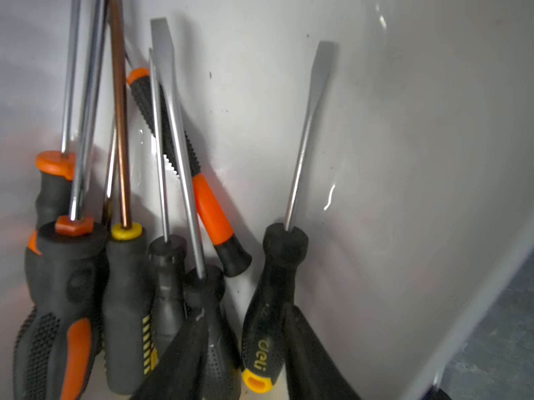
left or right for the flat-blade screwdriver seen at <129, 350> left
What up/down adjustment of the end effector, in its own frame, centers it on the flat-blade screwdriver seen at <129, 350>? down 0.030 m
